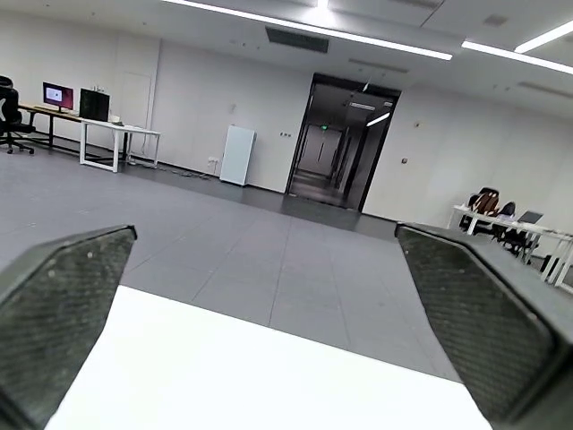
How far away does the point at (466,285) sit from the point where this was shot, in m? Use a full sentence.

Seen from the camera, the point at (466,285) lies at a depth of 0.064 metres.

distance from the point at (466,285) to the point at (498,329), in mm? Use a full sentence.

The vector from the point at (466,285) to the point at (498,329) has a length of 11 millimetres.

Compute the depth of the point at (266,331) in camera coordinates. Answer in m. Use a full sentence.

Measured from the camera, the point at (266,331) is 0.434 metres away.

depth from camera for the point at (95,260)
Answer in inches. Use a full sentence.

Measured from the camera, the point at (95,260) is 3.0 inches away.

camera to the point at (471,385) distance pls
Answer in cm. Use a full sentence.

Looking through the camera, the point at (471,385) is about 6.5 centimetres away.

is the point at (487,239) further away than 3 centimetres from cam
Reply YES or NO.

YES.

